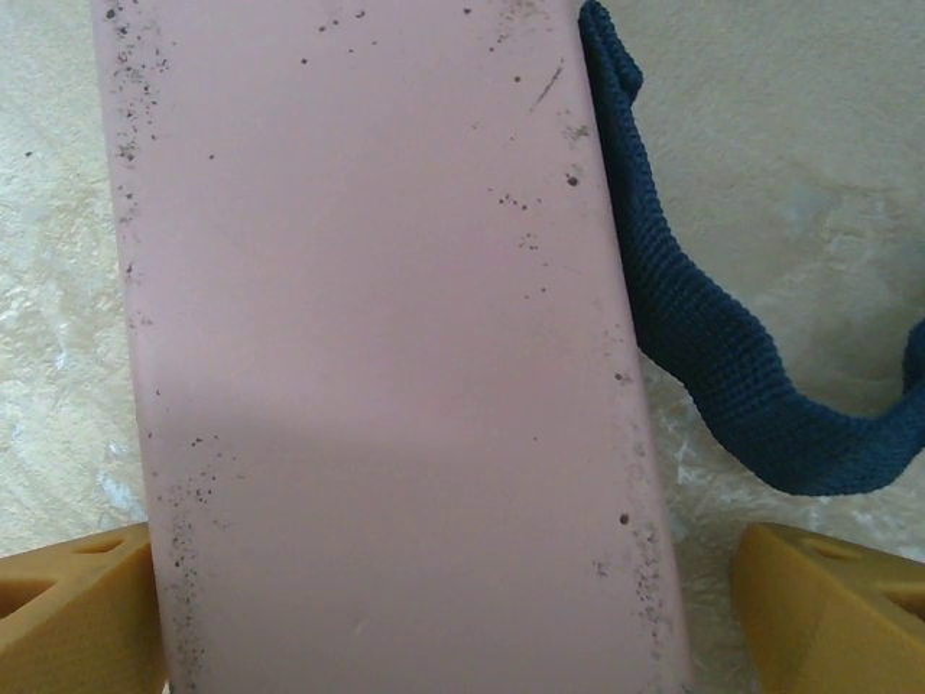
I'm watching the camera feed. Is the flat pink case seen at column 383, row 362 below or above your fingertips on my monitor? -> In the photo, the flat pink case seen at column 383, row 362 is above the fingertips.
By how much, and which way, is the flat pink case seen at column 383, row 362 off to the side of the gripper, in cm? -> My estimate is 1.0 centimetres to the left.
